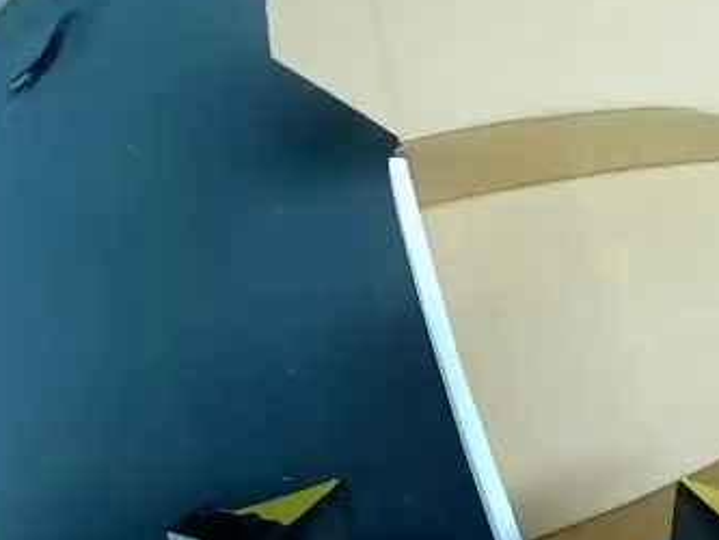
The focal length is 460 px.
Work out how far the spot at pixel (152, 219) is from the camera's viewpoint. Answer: About 203 millimetres
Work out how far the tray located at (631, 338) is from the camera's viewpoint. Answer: About 153 millimetres
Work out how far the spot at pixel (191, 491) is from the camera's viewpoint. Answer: About 164 millimetres
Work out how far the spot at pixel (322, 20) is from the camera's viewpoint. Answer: About 138 millimetres
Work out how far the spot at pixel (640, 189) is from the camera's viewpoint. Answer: About 170 millimetres
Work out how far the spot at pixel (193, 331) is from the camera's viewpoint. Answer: About 183 millimetres
